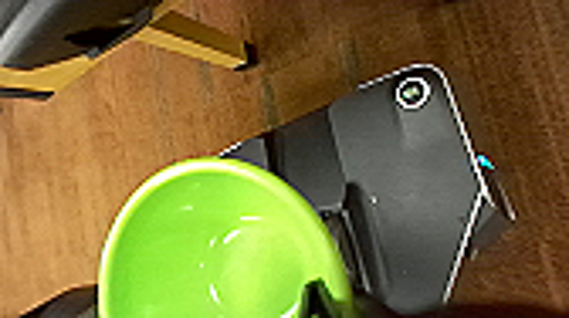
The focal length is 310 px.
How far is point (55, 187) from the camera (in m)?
2.215
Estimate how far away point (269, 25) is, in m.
1.060
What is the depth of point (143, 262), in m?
0.152
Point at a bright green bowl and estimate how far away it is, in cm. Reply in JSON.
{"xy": [221, 245], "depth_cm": 17.0}
